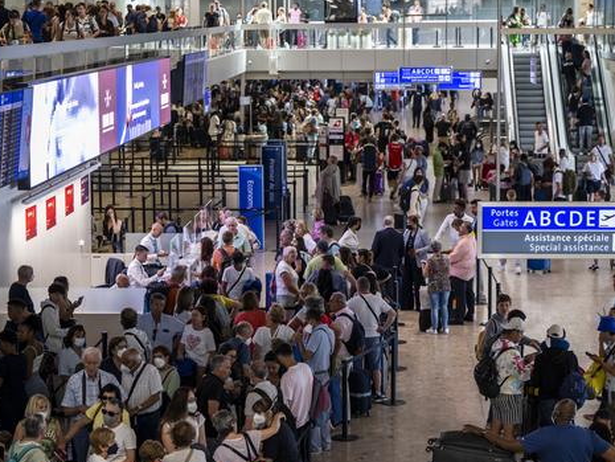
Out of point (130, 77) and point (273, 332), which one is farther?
point (130, 77)

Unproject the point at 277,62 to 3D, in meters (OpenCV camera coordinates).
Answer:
(-0.82, -4.50, 42.72)

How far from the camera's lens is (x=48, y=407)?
10.8 metres

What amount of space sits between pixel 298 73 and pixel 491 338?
30.2 meters

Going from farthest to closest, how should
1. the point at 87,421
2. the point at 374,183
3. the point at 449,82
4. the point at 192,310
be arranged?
the point at 449,82 → the point at 374,183 → the point at 192,310 → the point at 87,421

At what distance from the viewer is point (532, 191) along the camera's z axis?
29.1 m

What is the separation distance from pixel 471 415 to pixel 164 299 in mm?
3247

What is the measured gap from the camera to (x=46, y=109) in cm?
1686

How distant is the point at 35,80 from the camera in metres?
16.7

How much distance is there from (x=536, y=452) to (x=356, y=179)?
24902 millimetres

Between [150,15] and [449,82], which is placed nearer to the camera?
[150,15]

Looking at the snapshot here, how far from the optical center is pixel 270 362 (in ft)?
41.6

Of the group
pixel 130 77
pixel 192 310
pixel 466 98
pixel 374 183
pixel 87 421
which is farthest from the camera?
pixel 466 98

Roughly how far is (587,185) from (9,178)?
15.7 m

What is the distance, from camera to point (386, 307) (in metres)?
16.0

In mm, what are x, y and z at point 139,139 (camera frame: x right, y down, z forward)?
(-3848, -2091, 36435)

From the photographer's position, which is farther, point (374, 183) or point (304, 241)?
point (374, 183)

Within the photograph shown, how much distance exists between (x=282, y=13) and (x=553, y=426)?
1353 inches

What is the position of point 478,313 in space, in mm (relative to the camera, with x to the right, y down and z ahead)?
(2232, 1073, 20890)

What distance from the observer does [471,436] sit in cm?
1273

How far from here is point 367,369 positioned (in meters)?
16.0

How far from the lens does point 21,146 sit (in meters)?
15.8

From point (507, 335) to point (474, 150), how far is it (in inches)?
854
